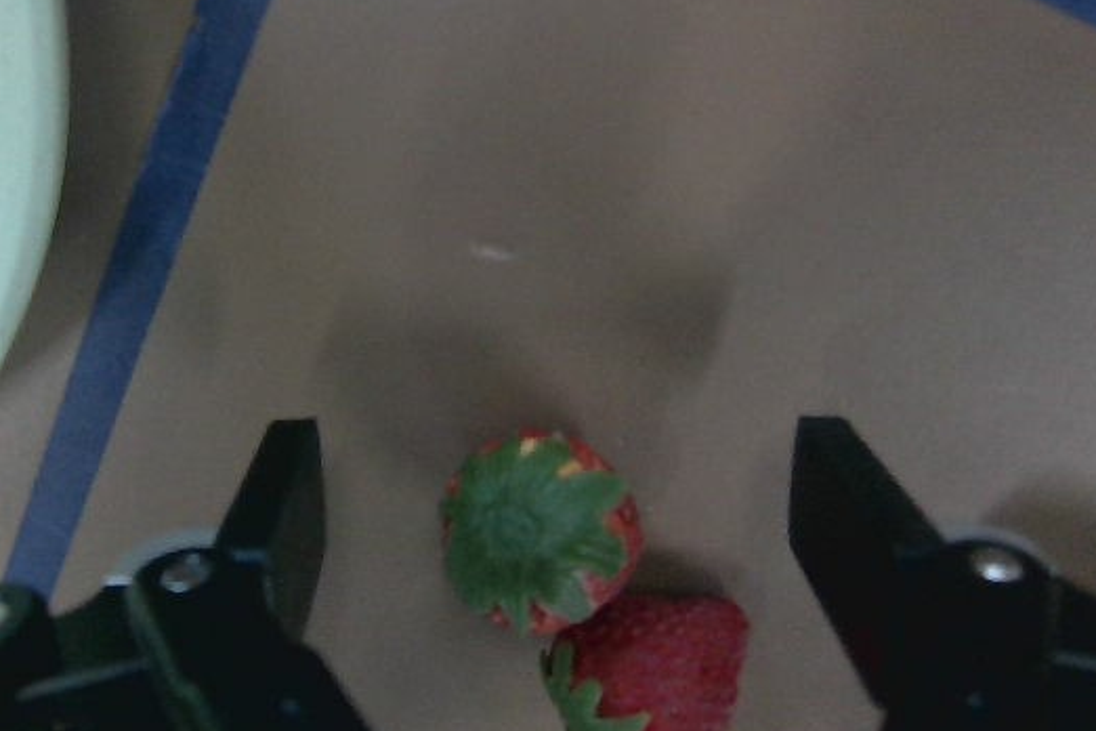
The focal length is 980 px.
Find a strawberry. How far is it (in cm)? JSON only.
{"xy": [540, 524], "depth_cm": 14.1}
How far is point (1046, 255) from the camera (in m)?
0.148
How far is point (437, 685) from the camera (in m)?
0.187
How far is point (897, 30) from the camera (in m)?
0.137
